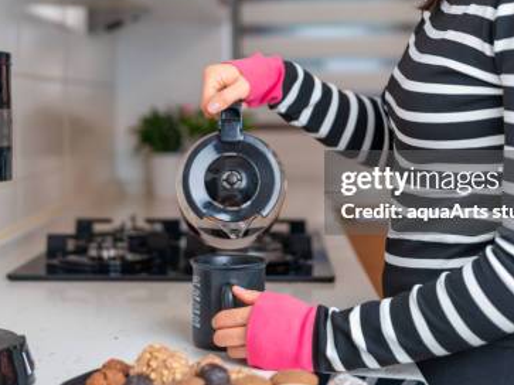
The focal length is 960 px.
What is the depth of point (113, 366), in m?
0.87
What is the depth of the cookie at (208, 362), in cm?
84.6
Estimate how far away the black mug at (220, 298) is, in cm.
104.0
